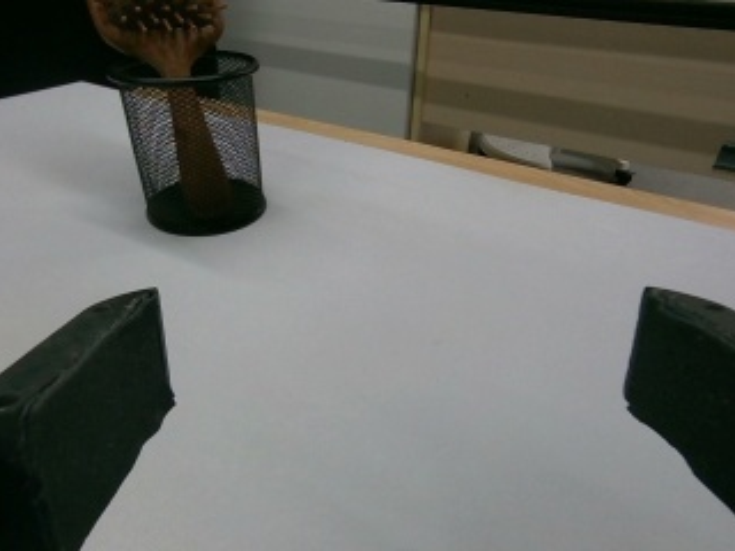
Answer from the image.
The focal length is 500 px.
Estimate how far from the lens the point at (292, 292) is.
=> approx. 0.276m
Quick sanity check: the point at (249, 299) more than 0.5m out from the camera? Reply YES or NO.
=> NO
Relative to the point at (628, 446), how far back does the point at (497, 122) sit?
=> approx. 1.258m
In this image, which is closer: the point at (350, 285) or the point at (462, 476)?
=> the point at (462, 476)
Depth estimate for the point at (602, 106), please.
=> approx. 1.299m
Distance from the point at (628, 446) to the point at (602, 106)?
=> approx. 1.308m
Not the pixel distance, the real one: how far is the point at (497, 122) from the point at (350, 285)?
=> approx. 1.315m
